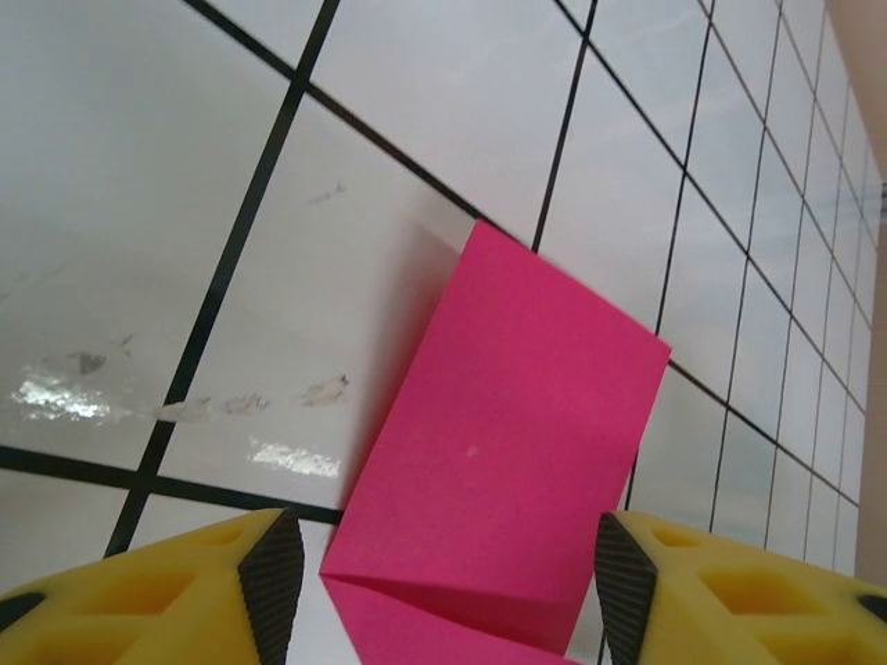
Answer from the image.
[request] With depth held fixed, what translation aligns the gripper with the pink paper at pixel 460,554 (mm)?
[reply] right 4mm; down 55mm
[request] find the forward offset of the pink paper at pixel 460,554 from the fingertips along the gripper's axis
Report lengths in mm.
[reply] 45mm
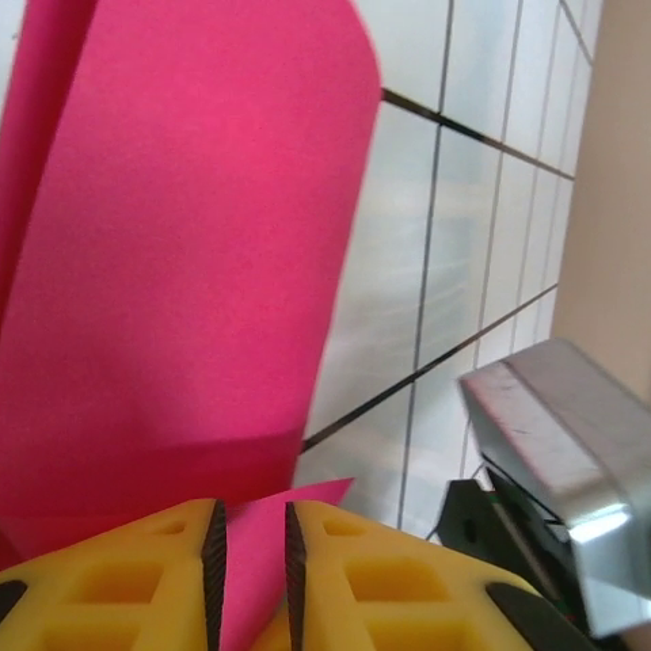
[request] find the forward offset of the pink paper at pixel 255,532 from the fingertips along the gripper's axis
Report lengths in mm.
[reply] 29mm
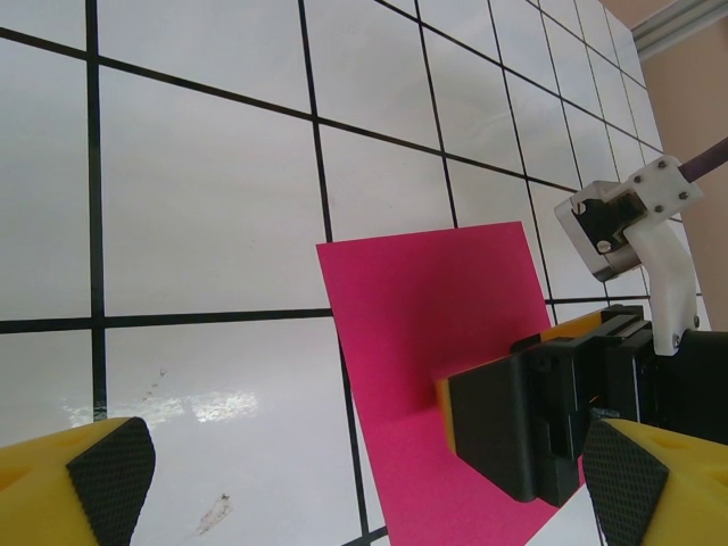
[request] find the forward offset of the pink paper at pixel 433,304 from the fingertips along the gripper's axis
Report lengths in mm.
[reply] 153mm
